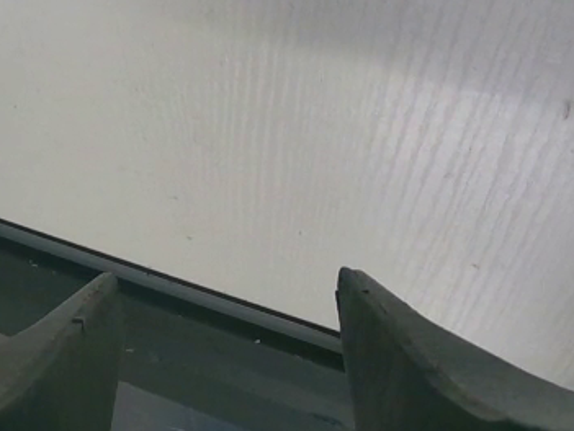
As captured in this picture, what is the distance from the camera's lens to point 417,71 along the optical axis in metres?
0.202

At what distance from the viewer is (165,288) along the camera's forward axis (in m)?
0.361

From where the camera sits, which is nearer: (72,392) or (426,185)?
(72,392)

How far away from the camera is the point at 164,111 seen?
0.252 m

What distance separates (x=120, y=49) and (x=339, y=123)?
0.285 ft

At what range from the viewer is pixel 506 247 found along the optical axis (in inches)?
9.76

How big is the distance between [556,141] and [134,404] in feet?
1.341

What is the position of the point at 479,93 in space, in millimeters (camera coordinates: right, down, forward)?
(59, -38, 201)

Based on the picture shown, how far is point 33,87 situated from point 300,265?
5.67 inches

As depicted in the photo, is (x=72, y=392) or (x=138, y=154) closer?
(x=72, y=392)

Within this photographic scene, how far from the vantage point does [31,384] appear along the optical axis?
0.267ft

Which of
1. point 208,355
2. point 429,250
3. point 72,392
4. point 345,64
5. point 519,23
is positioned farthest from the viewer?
point 208,355

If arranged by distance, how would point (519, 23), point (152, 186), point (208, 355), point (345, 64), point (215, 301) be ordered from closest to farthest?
point (519, 23)
point (345, 64)
point (152, 186)
point (215, 301)
point (208, 355)

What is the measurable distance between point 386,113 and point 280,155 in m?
0.049

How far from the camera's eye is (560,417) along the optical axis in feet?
0.223

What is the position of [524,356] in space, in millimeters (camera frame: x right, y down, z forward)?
(107, 64, 298)

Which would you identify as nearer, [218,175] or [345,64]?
[345,64]

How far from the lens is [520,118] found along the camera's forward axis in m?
0.203

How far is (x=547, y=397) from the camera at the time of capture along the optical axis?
0.079 meters

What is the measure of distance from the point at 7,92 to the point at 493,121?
205 millimetres

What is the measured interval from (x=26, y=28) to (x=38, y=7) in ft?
0.048

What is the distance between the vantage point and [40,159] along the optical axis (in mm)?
305

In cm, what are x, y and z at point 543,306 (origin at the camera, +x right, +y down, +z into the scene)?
(10.3, 3.6, 26.7)
